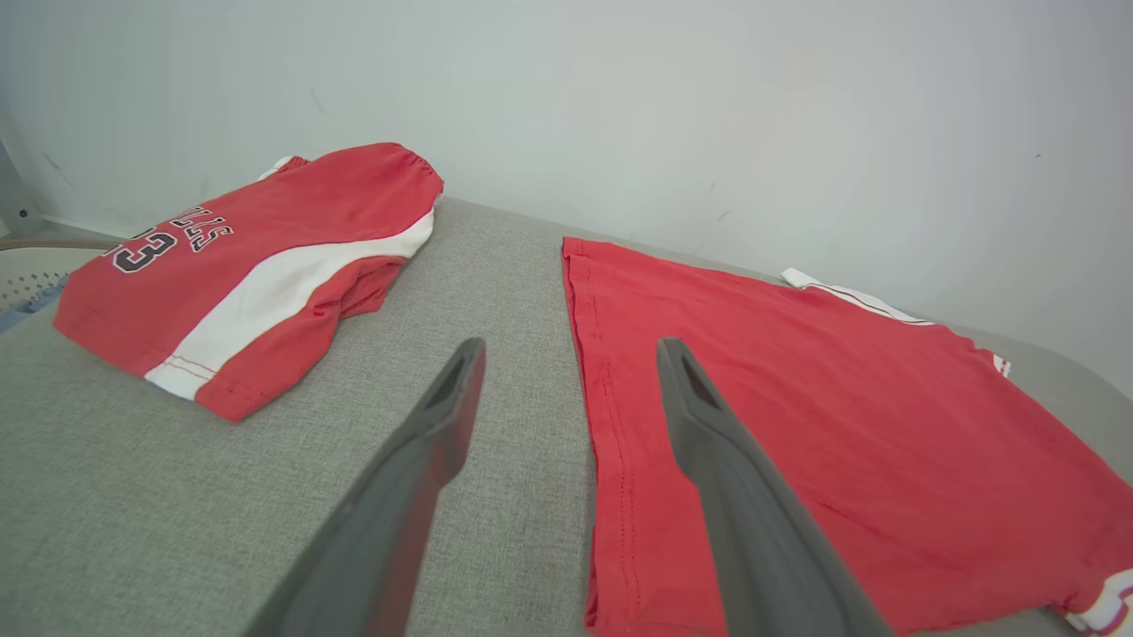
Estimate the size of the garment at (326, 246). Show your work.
True span ≈ 25.1 cm
Edge pixels: (119, 366), (441, 181)
Apparent span = sqrt((441 - 119)^2 + (366 - 181)^2) = 371 px
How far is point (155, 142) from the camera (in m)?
0.592
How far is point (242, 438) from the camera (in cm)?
19.7
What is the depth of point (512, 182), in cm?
60.0
